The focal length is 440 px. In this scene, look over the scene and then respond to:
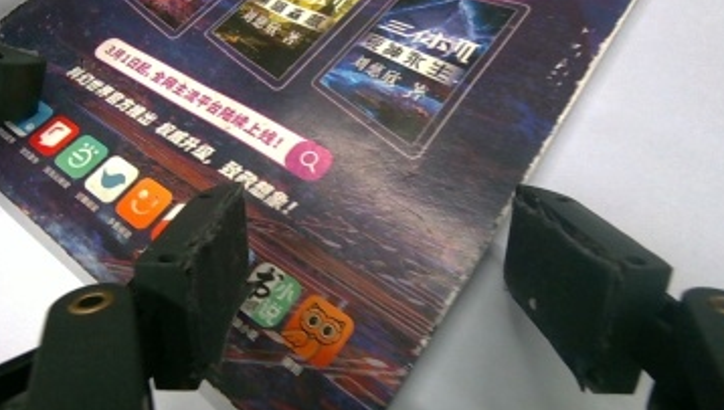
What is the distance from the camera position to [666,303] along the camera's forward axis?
0.214 feet

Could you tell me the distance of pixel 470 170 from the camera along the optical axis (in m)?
0.112

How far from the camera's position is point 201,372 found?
0.067 meters

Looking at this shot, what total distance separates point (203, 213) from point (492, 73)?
92mm

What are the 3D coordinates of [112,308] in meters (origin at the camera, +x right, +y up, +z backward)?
(-0.035, -0.014, -0.059)

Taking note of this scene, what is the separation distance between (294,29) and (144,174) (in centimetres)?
6.8

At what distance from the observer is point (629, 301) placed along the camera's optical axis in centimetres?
6.4

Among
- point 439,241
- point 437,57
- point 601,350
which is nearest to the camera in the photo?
point 601,350

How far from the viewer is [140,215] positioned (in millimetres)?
112

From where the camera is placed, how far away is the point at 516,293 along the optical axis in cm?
10.0

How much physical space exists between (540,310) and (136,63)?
5.49 inches

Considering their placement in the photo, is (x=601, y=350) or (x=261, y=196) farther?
(x=261, y=196)

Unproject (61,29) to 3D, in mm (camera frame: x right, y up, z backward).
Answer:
(-109, 64, -152)

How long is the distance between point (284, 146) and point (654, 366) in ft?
0.305

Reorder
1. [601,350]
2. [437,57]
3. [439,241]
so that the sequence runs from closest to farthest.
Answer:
[601,350] → [439,241] → [437,57]

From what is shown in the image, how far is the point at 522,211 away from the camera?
0.278ft

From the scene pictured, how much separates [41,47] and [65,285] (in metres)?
0.093

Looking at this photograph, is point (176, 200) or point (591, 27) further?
point (591, 27)

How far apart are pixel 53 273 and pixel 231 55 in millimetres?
82

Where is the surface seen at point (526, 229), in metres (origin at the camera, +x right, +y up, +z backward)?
(0.031, -0.005, -0.084)

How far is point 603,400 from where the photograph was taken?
0.092 metres

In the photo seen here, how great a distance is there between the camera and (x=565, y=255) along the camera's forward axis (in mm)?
74

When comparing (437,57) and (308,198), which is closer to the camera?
(308,198)
